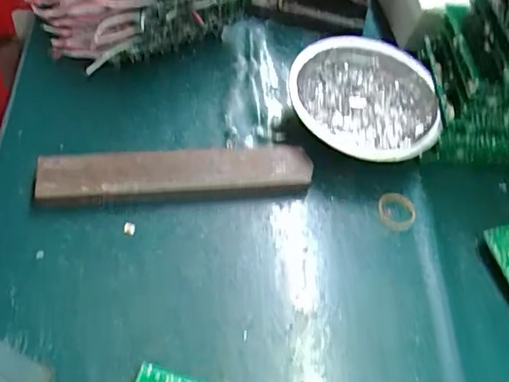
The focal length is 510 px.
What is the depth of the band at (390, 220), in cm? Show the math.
Opposite edges: (396, 192), (396, 231)
Actual size ≈ 3.1 cm
Size in the image = 231 - 192 = 39 px
Depth = focal length × actual size / size in the image = 510 × 3.1 / 39 = 40.5 cm
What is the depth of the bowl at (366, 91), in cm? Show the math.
Opposite edges: (290, 99), (438, 99)
Actual size ≈ 12.9 cm
Size in the image = 438 - 290 = 148 px
Depth = focal length × actual size / size in the image = 510 × 12.9 / 148 = 44.5 cm
